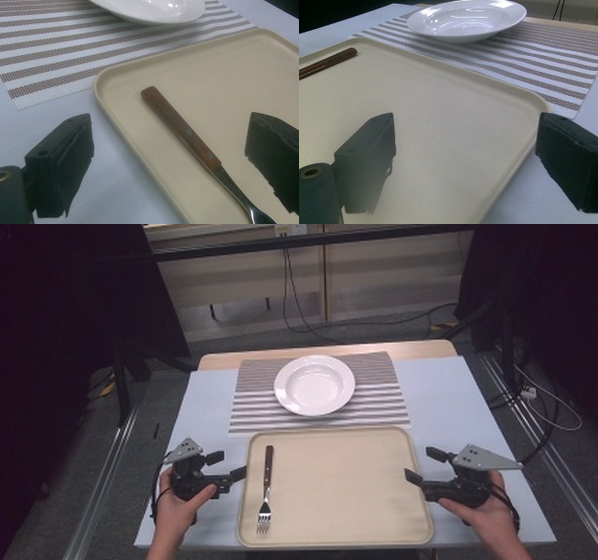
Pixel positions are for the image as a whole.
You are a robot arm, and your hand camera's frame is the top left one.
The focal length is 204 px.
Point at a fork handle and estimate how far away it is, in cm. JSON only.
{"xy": [180, 130], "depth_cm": 18.6}
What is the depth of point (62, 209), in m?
0.068
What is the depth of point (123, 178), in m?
0.156
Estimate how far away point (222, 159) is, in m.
0.185
